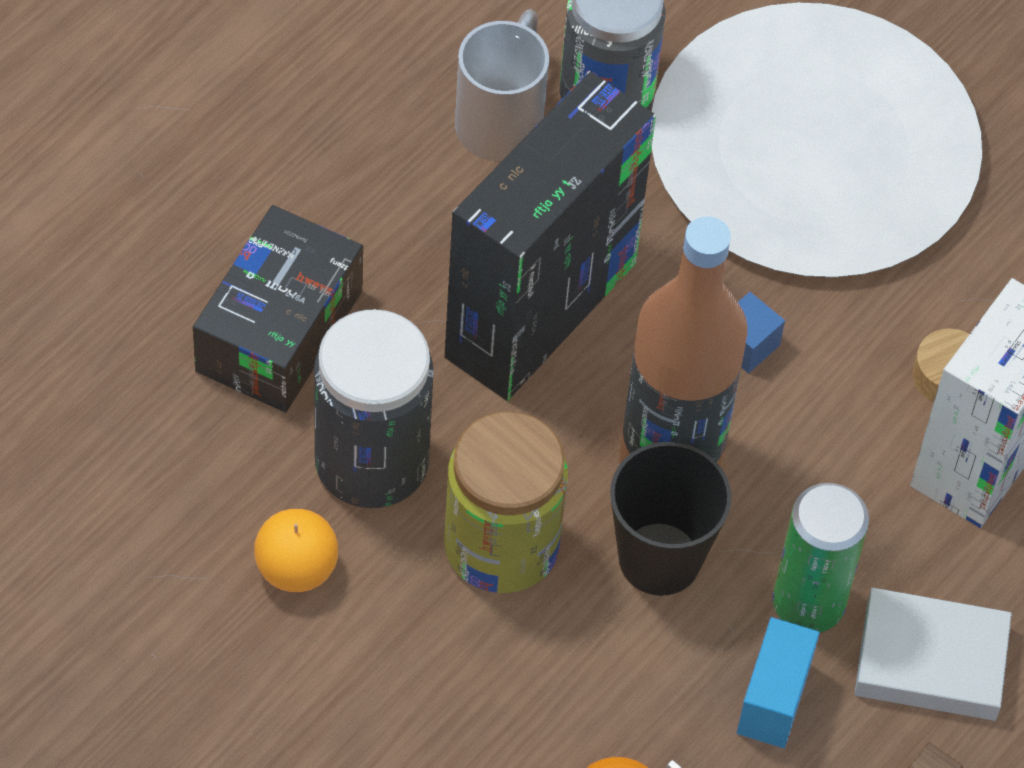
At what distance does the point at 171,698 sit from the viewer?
8.163ft

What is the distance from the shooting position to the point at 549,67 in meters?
2.785

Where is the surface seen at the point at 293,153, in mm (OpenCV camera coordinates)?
(-169, -178, 2732)

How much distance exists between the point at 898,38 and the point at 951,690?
22.64 inches

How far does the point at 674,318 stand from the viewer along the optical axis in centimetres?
240.8

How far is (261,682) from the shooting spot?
2.498 metres

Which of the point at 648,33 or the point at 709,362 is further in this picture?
the point at 648,33

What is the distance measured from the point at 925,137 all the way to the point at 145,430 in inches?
25.69

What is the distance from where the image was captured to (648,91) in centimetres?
273.2

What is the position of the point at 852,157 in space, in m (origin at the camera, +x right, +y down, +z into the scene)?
(0.264, -0.176, 2.749)

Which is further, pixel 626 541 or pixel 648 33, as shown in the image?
pixel 648 33

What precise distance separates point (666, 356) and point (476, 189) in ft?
0.609

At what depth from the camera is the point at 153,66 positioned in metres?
2.768

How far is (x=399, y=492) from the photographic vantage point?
255.8cm

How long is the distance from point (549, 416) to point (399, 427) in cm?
17.9

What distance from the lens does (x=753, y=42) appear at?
9.159ft
